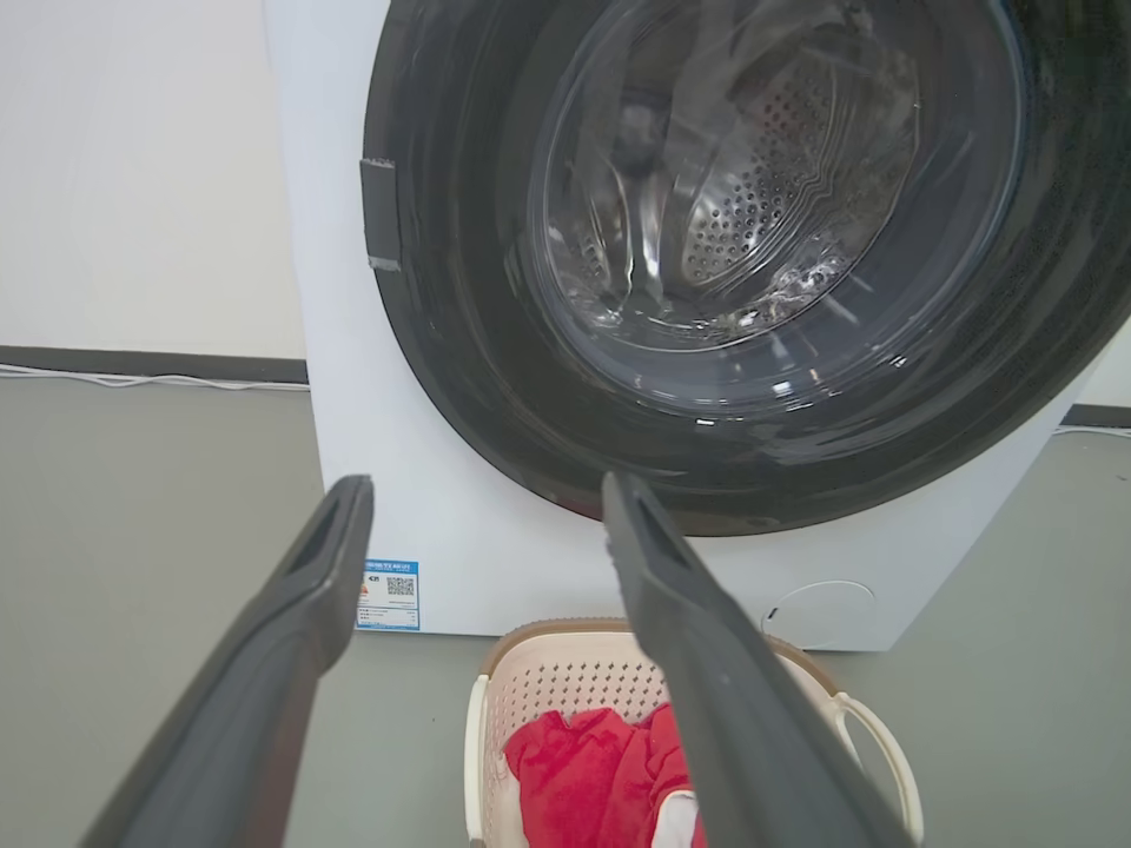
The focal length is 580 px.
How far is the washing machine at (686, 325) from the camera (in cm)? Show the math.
Physical size: about 55.0 cm
Edge pixels: (305, 325), (1119, 325)
Apparent size = 1119 - 305 = 814 px
Depth = focal length * physical size / apparent size = 580 * 55.0 / 814 = 39.2 cm
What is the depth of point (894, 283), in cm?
41.7
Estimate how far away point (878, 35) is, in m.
0.337
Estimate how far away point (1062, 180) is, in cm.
33.8
